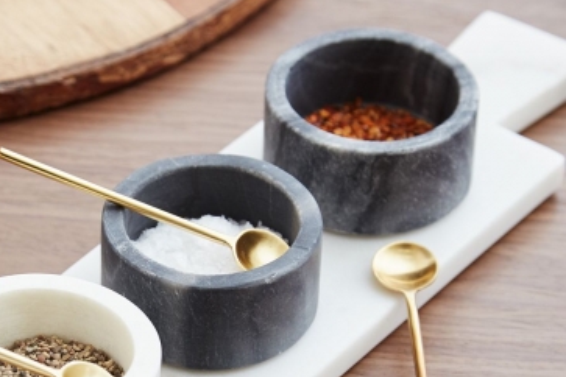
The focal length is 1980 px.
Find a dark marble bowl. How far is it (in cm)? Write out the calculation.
Location: (222, 298)
Opposite edges: (148, 165), (283, 351)
Size in the image = √((283 − 148)² + (351 − 165)²) = 230 px
Real size ≈ 7.3 cm
Distance from the camera = focal length × real size / size in the image = 1980 × 7.3 / 230 = 62.8 cm
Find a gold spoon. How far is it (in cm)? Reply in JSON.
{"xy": [67, 376], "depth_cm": 58.4}
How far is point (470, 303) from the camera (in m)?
0.692
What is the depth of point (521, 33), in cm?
79.9
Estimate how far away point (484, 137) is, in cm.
74.2
